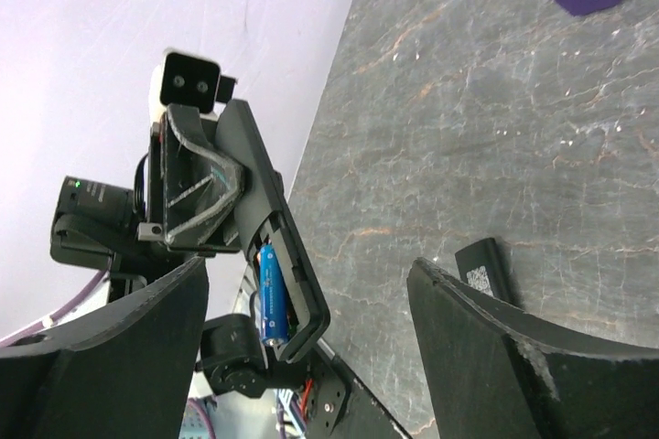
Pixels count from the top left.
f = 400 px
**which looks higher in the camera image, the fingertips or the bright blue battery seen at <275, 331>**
The fingertips.

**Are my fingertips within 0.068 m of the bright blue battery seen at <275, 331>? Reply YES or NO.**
YES.

